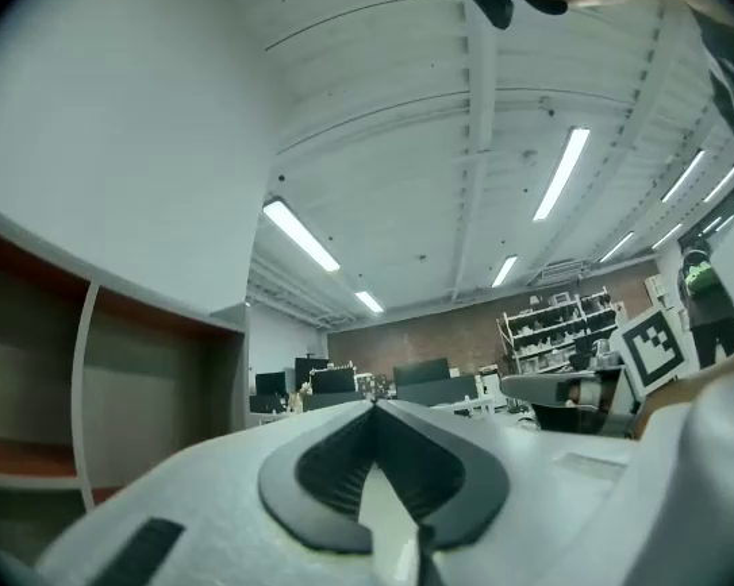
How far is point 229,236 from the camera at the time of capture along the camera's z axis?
49.4 cm

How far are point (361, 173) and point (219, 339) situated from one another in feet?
6.097

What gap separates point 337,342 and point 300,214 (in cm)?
335.9

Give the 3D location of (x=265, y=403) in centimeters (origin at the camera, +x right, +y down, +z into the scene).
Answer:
(-135.4, 145.4, 233.5)

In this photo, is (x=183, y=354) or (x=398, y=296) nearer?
(x=183, y=354)

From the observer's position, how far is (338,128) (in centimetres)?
134.3

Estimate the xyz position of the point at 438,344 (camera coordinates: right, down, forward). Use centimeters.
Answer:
(157.4, 113.6, 424.6)

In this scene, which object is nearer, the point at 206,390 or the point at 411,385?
the point at 206,390

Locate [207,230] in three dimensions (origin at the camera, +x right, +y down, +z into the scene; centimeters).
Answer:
(-39.6, -16.1, 42.6)

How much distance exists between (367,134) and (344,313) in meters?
3.538

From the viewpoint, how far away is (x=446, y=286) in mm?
4274

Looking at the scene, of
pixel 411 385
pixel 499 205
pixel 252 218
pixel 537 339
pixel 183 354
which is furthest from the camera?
pixel 537 339

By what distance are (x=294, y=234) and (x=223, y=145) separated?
4.226 ft

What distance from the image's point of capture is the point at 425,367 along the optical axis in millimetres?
2040

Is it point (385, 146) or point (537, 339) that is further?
point (537, 339)

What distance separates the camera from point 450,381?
1.838 m

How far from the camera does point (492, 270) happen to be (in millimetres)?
3854

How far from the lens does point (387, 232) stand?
256.4 cm

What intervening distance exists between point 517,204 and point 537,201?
1.082ft

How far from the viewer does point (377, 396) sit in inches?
84.08

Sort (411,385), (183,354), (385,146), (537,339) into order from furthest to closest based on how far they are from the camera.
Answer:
(537,339)
(411,385)
(385,146)
(183,354)

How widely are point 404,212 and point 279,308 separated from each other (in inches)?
109.93

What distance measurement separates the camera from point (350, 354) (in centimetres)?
460.1
